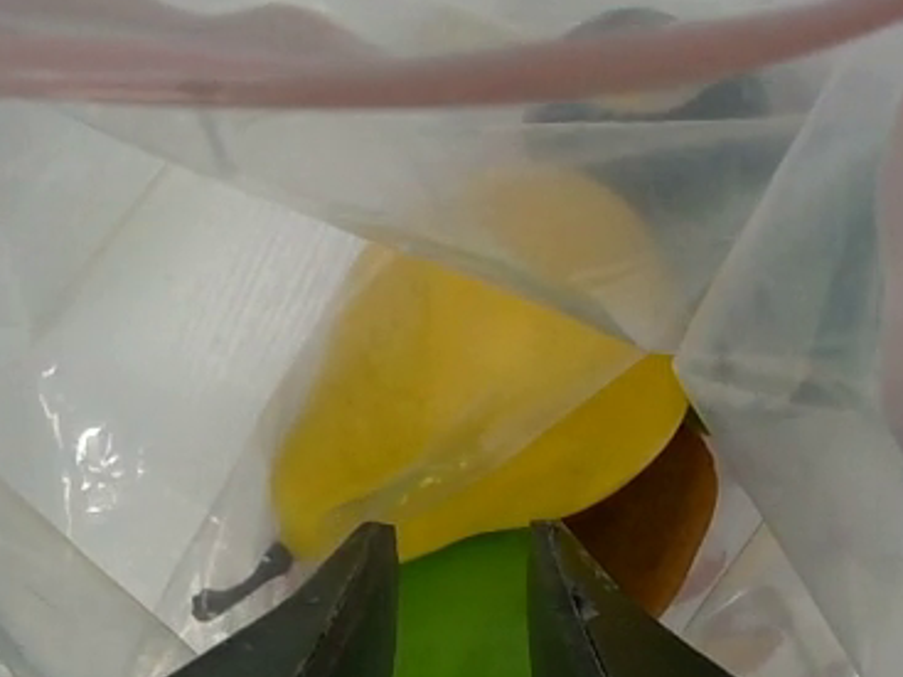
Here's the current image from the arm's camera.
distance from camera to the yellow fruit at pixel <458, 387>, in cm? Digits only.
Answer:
20.7
